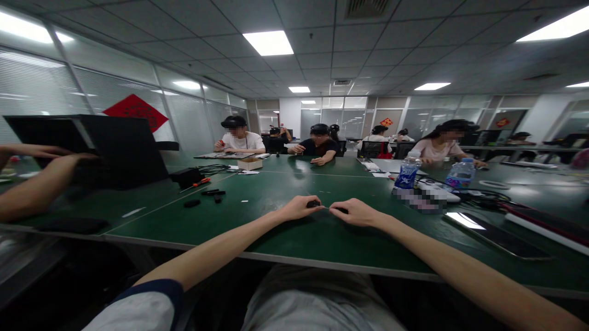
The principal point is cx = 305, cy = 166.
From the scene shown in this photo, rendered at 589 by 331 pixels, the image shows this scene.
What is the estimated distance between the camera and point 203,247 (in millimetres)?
252

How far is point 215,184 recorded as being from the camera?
2.131 feet

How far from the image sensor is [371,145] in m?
2.526

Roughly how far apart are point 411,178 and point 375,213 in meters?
0.392

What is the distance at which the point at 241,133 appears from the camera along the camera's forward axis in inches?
56.24

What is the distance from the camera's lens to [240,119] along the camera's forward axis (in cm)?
142.3

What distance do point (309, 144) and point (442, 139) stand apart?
1.211m

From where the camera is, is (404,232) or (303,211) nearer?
(404,232)

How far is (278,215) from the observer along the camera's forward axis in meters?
0.345

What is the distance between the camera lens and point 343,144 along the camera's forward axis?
2593 millimetres

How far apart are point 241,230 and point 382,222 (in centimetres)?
30.3

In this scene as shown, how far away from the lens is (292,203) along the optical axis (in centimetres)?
37.5

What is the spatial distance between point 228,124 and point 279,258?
1478 mm

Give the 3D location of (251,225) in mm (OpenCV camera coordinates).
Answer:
(-118, 170, 310)

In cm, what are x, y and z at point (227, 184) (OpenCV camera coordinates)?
(-35.6, 11.4, 65.4)

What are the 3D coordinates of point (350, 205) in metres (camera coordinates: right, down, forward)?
(0.109, 0.127, 0.348)

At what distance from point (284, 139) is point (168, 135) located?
300.3cm

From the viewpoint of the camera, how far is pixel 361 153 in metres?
2.776

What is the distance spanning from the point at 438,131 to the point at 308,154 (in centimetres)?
121.6
